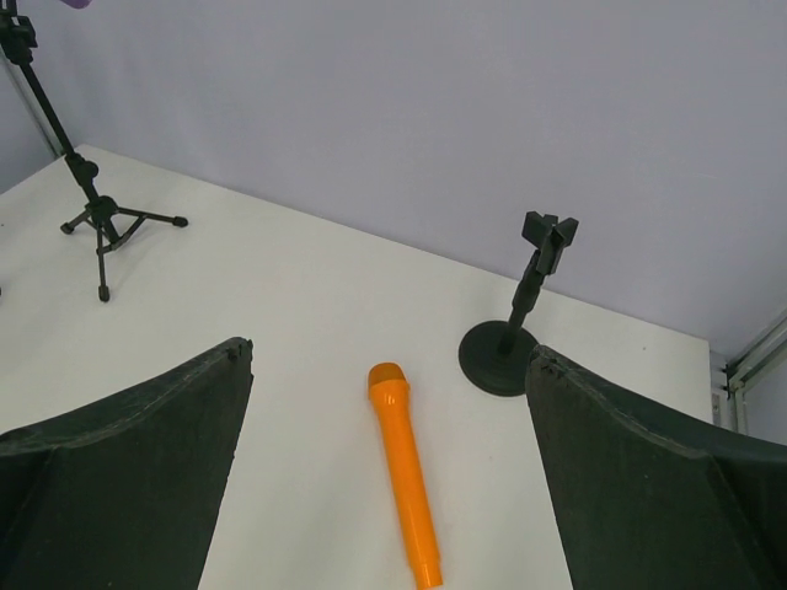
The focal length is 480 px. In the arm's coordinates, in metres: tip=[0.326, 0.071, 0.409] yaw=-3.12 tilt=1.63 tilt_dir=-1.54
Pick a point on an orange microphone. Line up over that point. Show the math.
Orange microphone: pixel (389, 387)
Where the gripper would land: below the image
Gap right in the image ≈ 0.013 m
Gap up in the image ≈ 0.201 m
Image right, in the arm's axes = (cos(yaw), sin(yaw)) = (cos(-3.12), sin(-3.12)) = (-1.000, -0.022)
Image up, in the arm's axes = (-sin(yaw), cos(yaw)) = (0.022, -1.000)
Move = gap right × image right + gap up × image up = 0.013 × (-1.000, -0.022) + 0.201 × (0.022, -1.000) = (-0.009, -0.201) m
Target = tip + move = (0.326, 0.071) + (-0.009, -0.201) = (0.317, -0.130) m
Length of the move = √((-0.009)² + (-0.201)²) = 0.201 m
Already lined up (within 0.02 m)? 0.201 ≥ 0.02, so no
